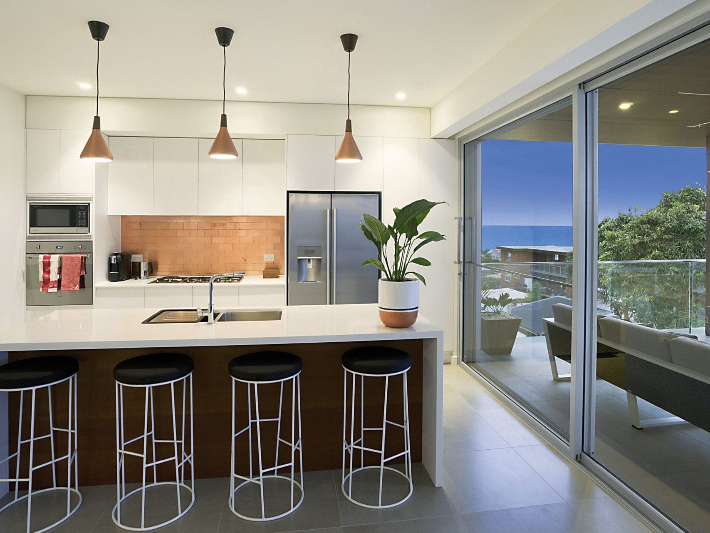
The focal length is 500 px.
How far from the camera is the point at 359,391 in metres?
2.99

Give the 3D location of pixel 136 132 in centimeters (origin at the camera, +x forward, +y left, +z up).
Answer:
(478, 207, 127)

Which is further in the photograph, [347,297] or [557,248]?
[347,297]

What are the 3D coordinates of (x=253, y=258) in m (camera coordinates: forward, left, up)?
(5.57, 1.13, 0.09)

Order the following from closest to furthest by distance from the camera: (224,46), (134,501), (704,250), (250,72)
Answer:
(704,250) < (134,501) < (224,46) < (250,72)

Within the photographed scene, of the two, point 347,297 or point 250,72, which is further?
point 347,297

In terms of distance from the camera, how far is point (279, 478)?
287 cm

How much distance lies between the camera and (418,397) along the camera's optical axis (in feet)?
9.97

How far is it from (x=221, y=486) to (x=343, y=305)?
1.54 m

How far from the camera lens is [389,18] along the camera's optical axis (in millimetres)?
2926

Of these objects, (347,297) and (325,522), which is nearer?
(325,522)

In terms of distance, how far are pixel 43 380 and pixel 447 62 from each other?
3240 millimetres

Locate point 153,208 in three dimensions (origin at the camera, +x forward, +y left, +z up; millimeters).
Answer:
(5007, 2004, 577)

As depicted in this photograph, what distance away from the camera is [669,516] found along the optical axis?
230 cm

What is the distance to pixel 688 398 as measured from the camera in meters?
2.16

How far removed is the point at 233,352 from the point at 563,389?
2.16m

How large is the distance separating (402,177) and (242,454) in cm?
309

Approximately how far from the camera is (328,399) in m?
2.95

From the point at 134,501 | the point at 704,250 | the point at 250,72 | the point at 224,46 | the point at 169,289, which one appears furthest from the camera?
the point at 169,289

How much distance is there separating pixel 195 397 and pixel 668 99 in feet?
9.38

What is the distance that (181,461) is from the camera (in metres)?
2.80

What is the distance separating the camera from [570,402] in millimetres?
3127

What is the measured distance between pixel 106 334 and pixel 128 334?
0.12 m
